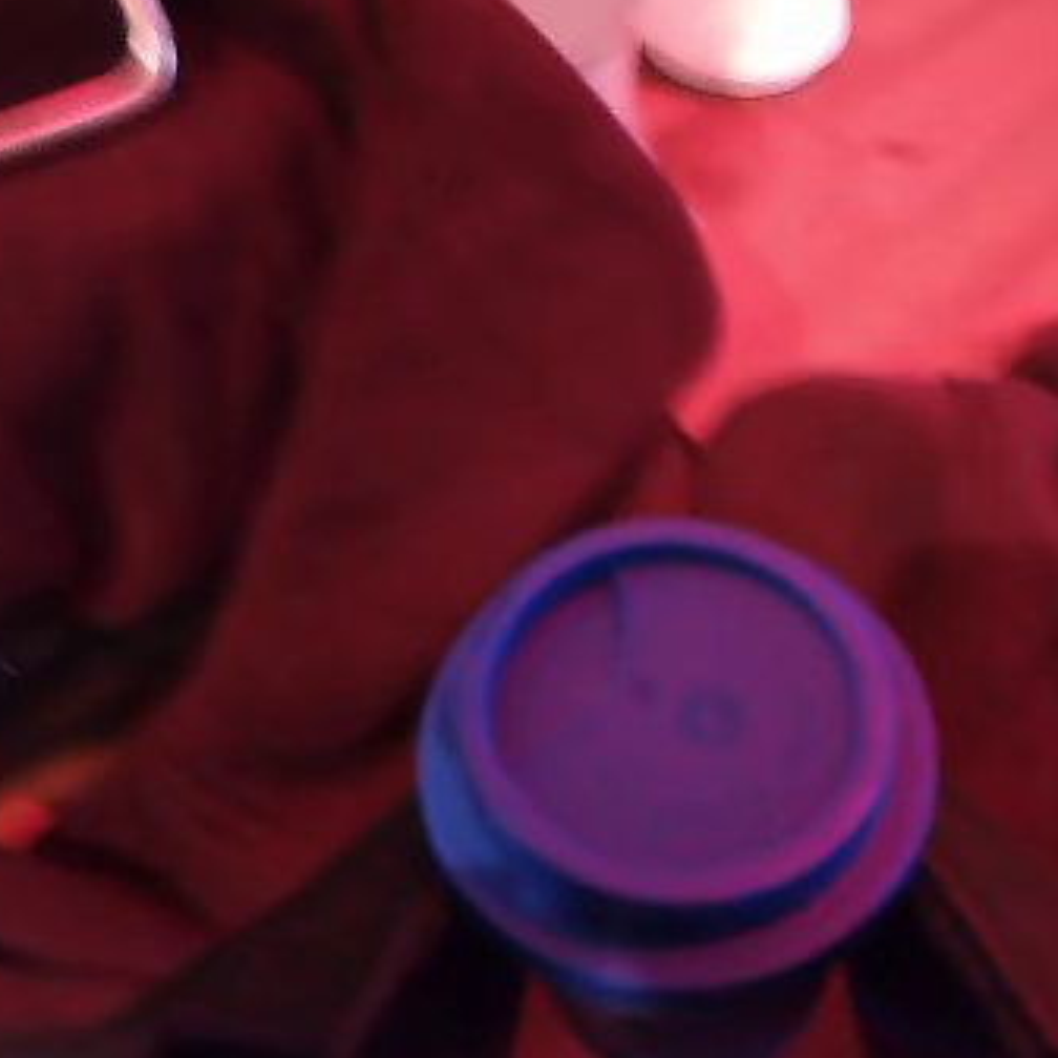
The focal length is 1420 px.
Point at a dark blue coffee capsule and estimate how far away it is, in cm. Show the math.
Pixel: (678, 750)
Edges: (498, 594), (847, 943)
Apparent size = sqrt((847 - 498)^2 + (943 - 594)^2) = 494 px
True size ≈ 3.2 cm
Distance from the camera = focal length * true size / apparent size = 1420 * 3.2 / 494 = 9.2 cm
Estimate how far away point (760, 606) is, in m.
0.098
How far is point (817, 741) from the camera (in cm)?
9.1
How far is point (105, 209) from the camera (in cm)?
24.6
